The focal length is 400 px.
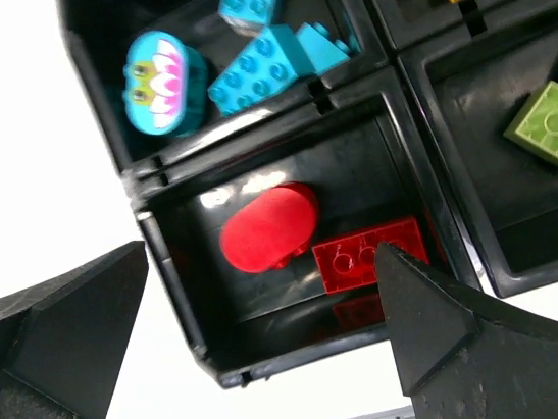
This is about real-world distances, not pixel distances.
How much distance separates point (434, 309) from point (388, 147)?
0.568 feet

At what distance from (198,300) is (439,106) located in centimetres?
18.1

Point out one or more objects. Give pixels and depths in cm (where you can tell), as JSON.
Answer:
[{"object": "clear red plate", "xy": [368, 255]}, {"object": "rounded red brick", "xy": [268, 227], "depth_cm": 24.1}, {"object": "green brick", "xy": [557, 127], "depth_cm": 21.2}]

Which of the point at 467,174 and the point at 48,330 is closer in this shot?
the point at 48,330

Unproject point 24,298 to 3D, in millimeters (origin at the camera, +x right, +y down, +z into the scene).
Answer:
(-58, 20, 90)

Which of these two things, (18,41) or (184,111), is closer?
(184,111)

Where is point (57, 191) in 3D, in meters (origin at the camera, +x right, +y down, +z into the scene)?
(-0.174, -0.014, 0.310)

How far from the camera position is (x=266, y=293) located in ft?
0.93

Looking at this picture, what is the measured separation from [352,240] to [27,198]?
0.849 ft

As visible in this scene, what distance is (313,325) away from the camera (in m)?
0.23

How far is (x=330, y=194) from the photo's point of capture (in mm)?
266

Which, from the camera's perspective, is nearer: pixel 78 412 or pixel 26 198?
pixel 78 412

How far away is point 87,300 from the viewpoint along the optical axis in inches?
4.06

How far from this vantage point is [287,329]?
0.24 meters

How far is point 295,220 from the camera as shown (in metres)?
0.24

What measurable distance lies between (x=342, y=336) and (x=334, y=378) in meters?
0.10

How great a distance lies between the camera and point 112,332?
119mm

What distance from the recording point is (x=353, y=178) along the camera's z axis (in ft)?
0.86
